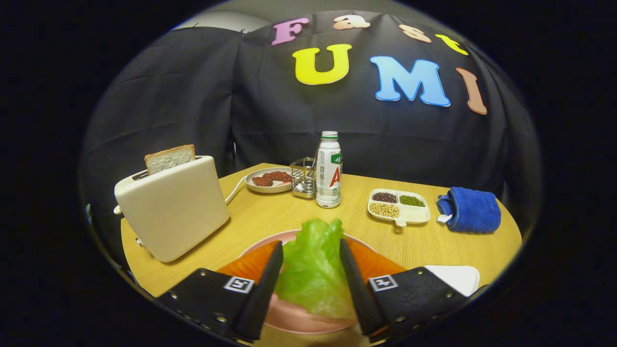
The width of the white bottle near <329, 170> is 0.057 m.
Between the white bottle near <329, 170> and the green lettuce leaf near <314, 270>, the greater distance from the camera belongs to the white bottle.
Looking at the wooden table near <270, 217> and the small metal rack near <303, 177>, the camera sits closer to the wooden table.
